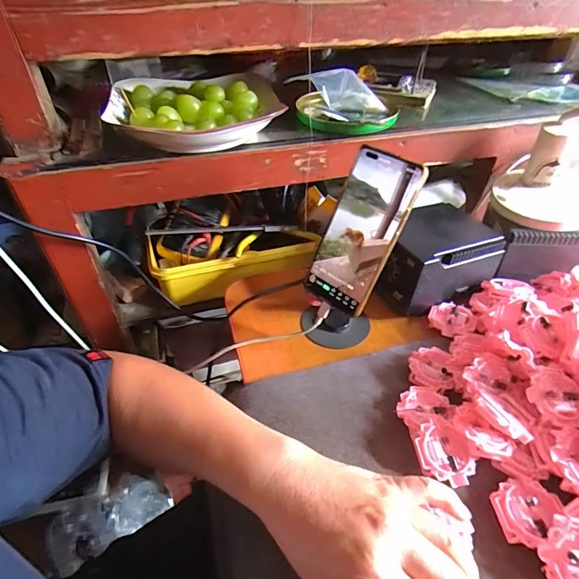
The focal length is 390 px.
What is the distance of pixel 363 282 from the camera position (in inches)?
15.88

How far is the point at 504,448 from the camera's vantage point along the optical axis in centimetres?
33.2

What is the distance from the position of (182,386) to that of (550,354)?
35.9 centimetres

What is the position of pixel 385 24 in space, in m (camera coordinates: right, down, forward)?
(0.104, -0.287, 0.424)

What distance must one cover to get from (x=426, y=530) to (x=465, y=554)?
0.032 meters

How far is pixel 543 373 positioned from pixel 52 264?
532 mm

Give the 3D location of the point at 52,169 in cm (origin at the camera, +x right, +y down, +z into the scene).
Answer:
(-24.0, -12.2, 39.7)

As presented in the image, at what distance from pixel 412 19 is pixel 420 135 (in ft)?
0.409

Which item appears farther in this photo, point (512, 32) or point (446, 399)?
point (512, 32)

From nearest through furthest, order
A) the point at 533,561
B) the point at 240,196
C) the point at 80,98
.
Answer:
the point at 533,561 < the point at 80,98 < the point at 240,196

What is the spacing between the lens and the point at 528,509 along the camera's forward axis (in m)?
0.308

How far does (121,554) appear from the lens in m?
0.467

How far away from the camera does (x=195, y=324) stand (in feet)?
2.699

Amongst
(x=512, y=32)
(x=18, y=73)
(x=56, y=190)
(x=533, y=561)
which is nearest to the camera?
(x=533, y=561)

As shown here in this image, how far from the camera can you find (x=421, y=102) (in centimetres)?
53.4

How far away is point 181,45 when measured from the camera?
36.5 cm

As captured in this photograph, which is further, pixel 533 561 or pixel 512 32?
pixel 512 32

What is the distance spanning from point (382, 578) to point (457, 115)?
537 millimetres

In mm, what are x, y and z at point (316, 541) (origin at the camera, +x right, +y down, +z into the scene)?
(17, 159, 248)

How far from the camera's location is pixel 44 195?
0.399 meters

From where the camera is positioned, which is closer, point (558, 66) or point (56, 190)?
point (56, 190)

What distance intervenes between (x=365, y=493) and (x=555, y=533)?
5.65 inches

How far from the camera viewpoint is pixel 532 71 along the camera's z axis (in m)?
0.672
